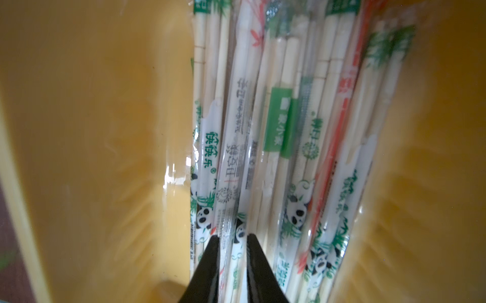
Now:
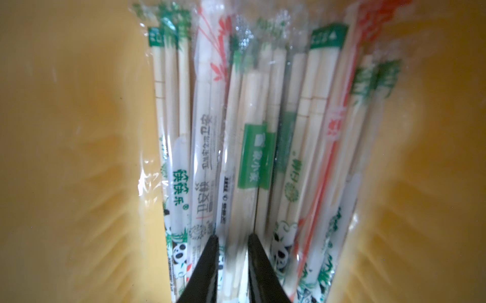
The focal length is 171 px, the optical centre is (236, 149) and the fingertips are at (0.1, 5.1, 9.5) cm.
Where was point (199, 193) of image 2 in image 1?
[229, 155]
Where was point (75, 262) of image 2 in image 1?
[104, 223]
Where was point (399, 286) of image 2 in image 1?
[412, 246]
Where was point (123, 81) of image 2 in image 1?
[157, 51]
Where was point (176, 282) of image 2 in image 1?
[196, 248]
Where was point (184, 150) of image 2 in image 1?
[218, 113]
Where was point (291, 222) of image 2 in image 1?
[311, 179]
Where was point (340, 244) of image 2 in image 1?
[355, 206]
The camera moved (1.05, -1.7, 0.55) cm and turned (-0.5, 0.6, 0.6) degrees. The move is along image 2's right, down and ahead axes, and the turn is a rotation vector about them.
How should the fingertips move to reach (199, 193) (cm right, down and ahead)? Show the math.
Same point in image 1: (229, 155)
Lens distortion: small
Without the rotation = (229, 155) rotated by (0.5, -0.6, -0.6) degrees = (227, 154)
Shift in y = 154 - 193 = -39 px
Pixels from centre = 154 - 149 = 5 px
Depth = (focal length * move down - pixels from centre * move ahead) / shift = (171 * (-1.7) - 5 * 0.55) / (-39) = (-290.7 - 2.75) / (-39) = -293.45 / (-39) = 7.5 cm
Right of the camera = (x - centre x) * depth / focal length = (199 - 236) * 7.5 / 171 = -1.6 cm
Down from the camera = (y - centre y) * depth / focal length = (193 - 149) * 7.5 / 171 = 1.9 cm
From the fingertips = (right, down, depth) - fingertips = (-1.6, 1.9, 7.5) - (0.1, 5.1, 9.5) = (-1.7, -3.2, -2.0) cm
Between the fingers? no
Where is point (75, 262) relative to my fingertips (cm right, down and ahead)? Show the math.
Same point in image 1: (104, 223)
Lens distortion: small
Without the rotation = (104, 223) rotated by (0.5, -0.6, -0.6) degrees = (102, 223)
Shift in y = 223 - 262 = -39 px
Pixels from centre = 223 - 149 = 74 px
Depth = (focal length * move down - pixels from centre * move ahead) / shift = (171 * (-1.7) - 74 * 0.55) / (-39) = (-290.7 - 40.7) / (-39) = -331.4 / (-39) = 8.5 cm
Right of the camera ~ -8.1 cm
Down from the camera ~ 5.3 cm
From the fingertips = (right, down, depth) - fingertips = (-8.1, 5.3, 8.5) - (0.1, 5.1, 9.5) = (-8.2, 0.2, -1.0) cm
Between the fingers? no
